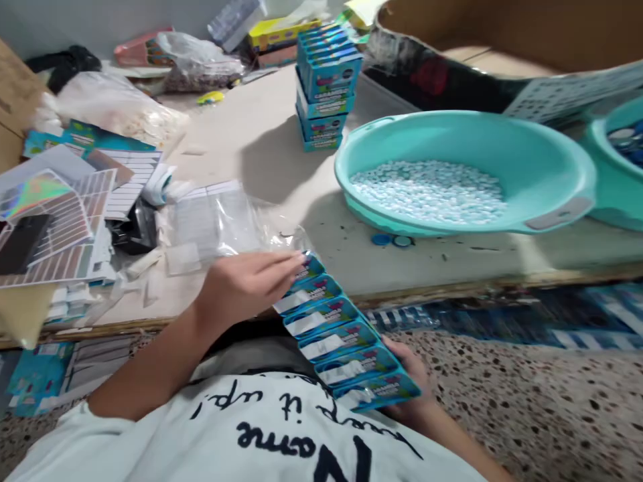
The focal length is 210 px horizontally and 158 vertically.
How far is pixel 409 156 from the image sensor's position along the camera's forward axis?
52.9 centimetres

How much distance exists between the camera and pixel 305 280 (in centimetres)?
25.2

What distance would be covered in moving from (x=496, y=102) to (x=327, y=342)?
0.572 metres

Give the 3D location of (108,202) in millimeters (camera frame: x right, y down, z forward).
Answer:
(-418, -105, 319)

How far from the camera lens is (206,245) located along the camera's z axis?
0.385 metres

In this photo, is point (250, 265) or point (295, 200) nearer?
point (250, 265)

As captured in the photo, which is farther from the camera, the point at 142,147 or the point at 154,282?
the point at 142,147

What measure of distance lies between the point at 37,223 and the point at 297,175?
58.1 cm

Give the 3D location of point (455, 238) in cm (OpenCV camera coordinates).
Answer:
(21.3, -0.5, 46.3)

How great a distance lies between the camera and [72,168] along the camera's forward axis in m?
0.321

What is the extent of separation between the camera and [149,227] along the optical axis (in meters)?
0.359

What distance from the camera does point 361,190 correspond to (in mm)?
457

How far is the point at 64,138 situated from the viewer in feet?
1.100

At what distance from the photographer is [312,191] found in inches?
19.16

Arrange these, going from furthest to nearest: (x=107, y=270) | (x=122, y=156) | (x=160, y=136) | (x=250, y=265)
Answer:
(x=160, y=136)
(x=122, y=156)
(x=107, y=270)
(x=250, y=265)

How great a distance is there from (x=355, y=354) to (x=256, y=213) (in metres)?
0.347

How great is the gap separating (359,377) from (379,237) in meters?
0.280

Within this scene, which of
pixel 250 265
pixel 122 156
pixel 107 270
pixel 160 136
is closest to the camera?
pixel 250 265

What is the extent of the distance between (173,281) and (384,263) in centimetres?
38.6

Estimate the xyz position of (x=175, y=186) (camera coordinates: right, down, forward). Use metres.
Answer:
(-0.346, -0.179, 0.437)

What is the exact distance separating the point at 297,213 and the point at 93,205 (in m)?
0.428

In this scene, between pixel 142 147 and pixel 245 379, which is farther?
pixel 142 147

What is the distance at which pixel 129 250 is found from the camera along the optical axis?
0.334 metres
